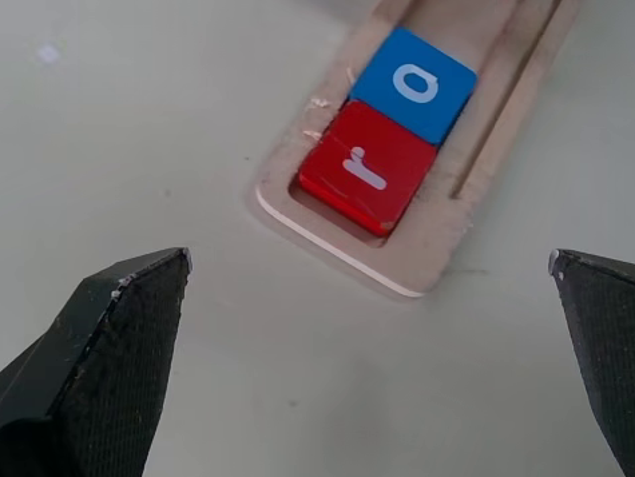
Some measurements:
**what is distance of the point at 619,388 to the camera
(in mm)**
80

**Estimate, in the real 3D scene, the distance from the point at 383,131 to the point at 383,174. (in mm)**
14

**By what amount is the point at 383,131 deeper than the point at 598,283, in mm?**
68

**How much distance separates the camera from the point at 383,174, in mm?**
151

